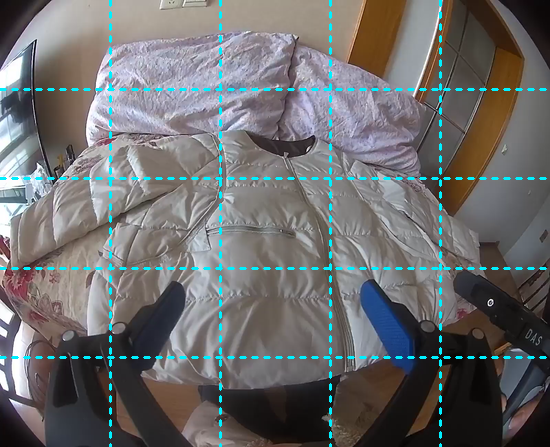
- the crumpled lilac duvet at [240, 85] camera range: 48.1cm
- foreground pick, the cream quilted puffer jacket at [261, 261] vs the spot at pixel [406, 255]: The cream quilted puffer jacket at [261, 261]
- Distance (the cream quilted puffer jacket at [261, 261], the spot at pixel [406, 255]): 27.3cm
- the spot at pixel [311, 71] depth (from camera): 49.7cm
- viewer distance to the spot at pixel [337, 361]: 19.1cm
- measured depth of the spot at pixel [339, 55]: 54.4cm
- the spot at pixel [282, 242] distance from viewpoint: 26.9cm
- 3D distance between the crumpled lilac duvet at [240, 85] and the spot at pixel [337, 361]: 62.6cm
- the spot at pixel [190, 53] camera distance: 41.8cm
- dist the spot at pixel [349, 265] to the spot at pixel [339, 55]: 72.1cm
